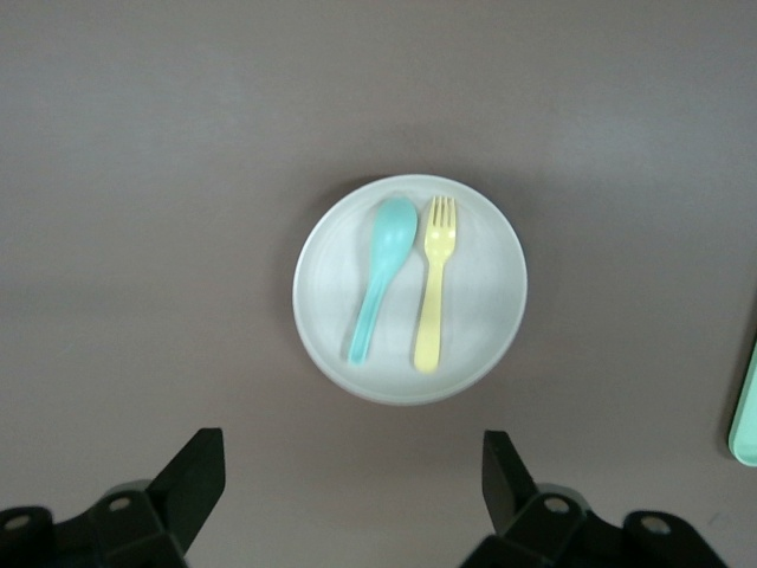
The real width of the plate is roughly 19.5 cm.
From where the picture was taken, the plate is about 39.7 cm away.
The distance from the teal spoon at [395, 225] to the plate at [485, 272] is 9.3 cm.
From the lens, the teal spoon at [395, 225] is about 36.5 cm away.
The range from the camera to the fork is 37.5 cm.
